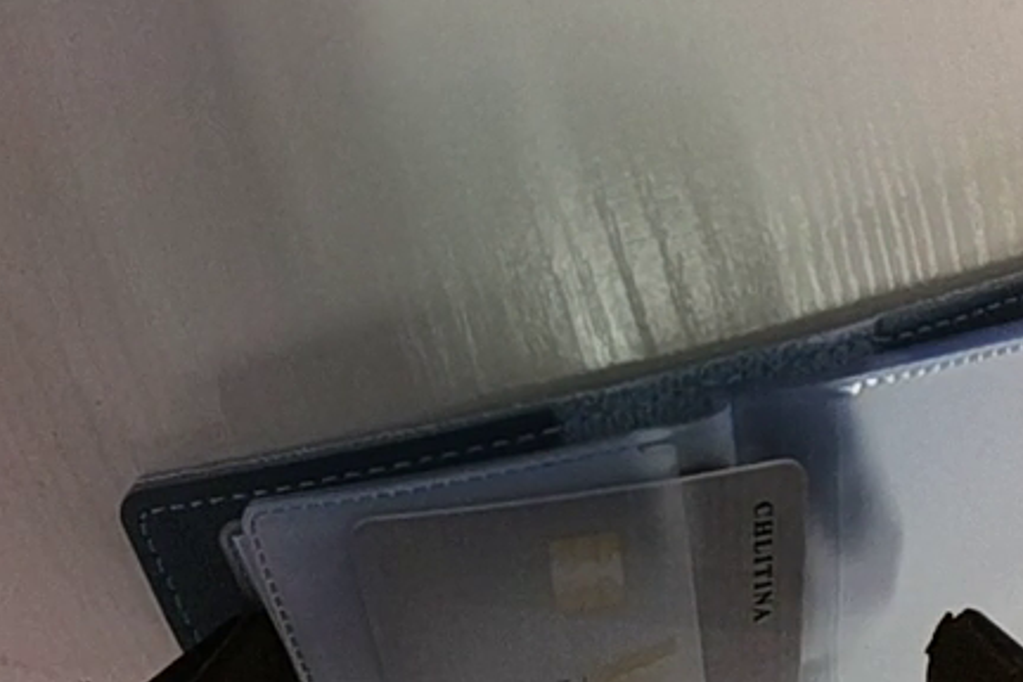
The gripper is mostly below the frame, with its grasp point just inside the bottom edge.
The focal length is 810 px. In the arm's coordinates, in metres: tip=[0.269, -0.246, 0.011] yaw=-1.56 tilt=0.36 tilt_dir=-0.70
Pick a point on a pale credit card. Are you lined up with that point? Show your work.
Pale credit card: pixel (578, 650)
Where the gripper would land: (600, 672)
Offset right in the image ~ -0.003 m
Offset up in the image ~ 0.004 m
Image right, in the arm's axes = (cos(yaw), sin(yaw)) = (cos(-1.56), sin(-1.56)) = (0.011, -1.000)
Image up, in the arm's axes = (-sin(yaw), cos(yaw)) = (1.000, 0.011)
Move = offset right * image right + offset up * image up = -0.003 * (0.011, -1.000) + 0.004 * (1.000, 0.011) = (0.004, 0.003) m
New position = tip + move = (0.269, -0.246) + (0.004, 0.003) = (0.273, -0.243) m
Distance to move = sqrt(0.004**2 + 0.003**2) = 0.005 m
Lined up (within 0.02 m)? 0.005 < 0.02, so yes
